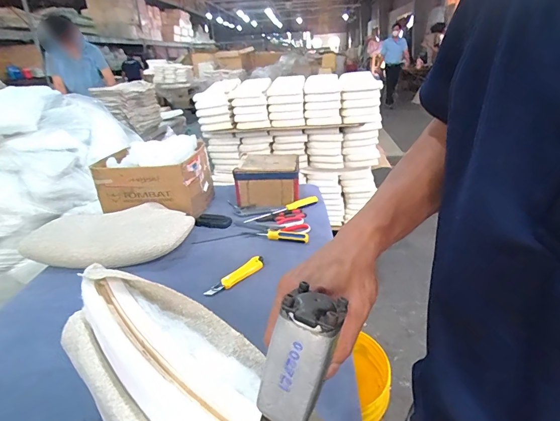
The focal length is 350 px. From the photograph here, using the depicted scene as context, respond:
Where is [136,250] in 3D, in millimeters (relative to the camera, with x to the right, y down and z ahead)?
(-352, 97, 865)

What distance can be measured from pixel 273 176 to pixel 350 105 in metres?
1.070

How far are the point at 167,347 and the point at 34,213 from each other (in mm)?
1505

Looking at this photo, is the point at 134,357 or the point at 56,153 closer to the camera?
the point at 134,357

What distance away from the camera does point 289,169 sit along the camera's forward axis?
120.3 cm

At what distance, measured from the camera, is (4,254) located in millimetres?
1559

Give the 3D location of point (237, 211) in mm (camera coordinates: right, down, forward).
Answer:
(-141, 2, 1154)

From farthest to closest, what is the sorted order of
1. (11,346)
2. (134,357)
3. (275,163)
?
(275,163) → (11,346) → (134,357)

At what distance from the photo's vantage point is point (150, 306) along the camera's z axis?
0.427 meters

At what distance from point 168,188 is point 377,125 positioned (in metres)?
1.414

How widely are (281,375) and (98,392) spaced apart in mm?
268

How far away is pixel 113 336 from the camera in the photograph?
0.407 meters

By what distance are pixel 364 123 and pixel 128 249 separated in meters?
1.552

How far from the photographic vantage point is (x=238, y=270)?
83.9cm

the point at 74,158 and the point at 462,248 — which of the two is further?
the point at 74,158

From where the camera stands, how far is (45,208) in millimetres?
1551

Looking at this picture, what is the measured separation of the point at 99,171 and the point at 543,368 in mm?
1121

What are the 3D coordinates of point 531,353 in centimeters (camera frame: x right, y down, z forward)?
(15.9, 9.0, 22.2)

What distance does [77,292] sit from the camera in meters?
0.815

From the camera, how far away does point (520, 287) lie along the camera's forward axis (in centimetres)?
22.1

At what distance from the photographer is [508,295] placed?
0.230 metres

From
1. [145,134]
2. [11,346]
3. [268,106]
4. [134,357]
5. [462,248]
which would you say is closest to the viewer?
[462,248]
